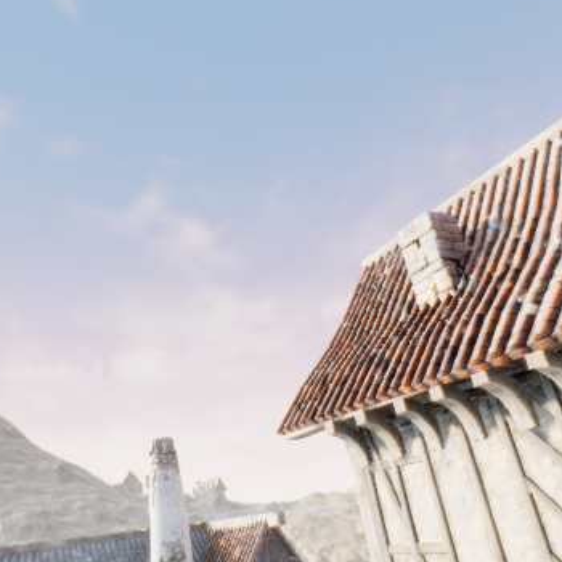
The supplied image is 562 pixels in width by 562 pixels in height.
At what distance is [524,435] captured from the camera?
486cm

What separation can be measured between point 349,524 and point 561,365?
6317cm

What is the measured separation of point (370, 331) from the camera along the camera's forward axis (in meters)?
7.42

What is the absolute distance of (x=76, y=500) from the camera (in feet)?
243

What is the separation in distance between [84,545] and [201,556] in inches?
131

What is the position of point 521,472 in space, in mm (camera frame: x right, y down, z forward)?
(2063, 1709, 4795)

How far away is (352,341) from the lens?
7.64 metres

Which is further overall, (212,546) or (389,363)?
(212,546)

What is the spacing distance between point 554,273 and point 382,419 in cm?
225

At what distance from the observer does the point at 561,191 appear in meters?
6.16

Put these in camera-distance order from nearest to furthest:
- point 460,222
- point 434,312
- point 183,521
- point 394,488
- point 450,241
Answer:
point 394,488 → point 434,312 → point 450,241 → point 460,222 → point 183,521

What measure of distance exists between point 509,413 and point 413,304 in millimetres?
2287

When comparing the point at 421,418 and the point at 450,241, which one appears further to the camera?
the point at 450,241

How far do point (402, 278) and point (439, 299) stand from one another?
128 centimetres

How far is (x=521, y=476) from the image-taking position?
4794 millimetres

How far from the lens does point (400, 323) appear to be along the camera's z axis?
6.78 meters

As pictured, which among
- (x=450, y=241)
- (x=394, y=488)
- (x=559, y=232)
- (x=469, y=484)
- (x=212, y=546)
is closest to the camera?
(x=469, y=484)

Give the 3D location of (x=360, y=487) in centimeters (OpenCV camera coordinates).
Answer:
(94, 258, 644)

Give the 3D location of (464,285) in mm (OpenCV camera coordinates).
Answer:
(2065, 77, 6341)

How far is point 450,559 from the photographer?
5.24 m

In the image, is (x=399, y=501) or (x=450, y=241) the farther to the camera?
(x=450, y=241)

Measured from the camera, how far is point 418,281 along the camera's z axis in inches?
269

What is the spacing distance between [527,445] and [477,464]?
55cm
